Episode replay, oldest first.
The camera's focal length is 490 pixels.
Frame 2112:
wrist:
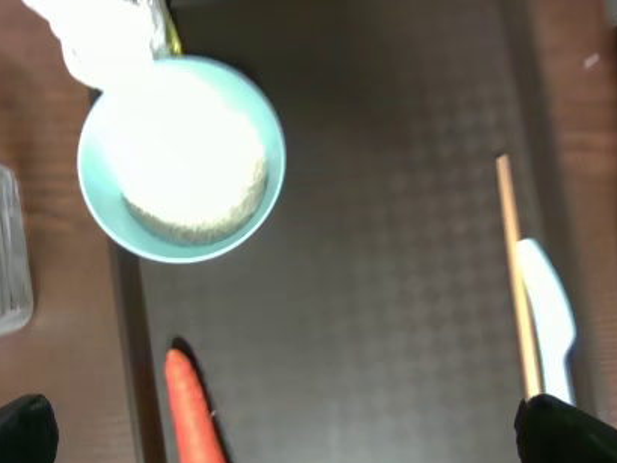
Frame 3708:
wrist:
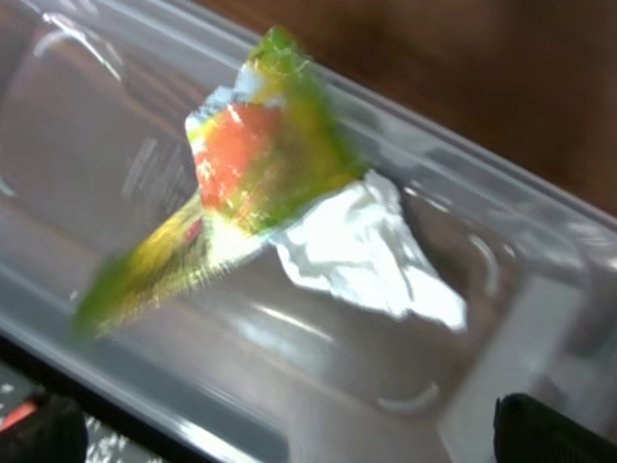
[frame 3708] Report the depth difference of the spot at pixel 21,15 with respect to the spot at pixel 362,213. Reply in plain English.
The spot at pixel 21,15 is 4.0 cm farther back.
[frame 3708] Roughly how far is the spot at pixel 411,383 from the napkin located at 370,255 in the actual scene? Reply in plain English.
About 7.5 cm apart.
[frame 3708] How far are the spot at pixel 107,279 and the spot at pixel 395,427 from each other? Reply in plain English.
Somewhere around 17.3 cm.
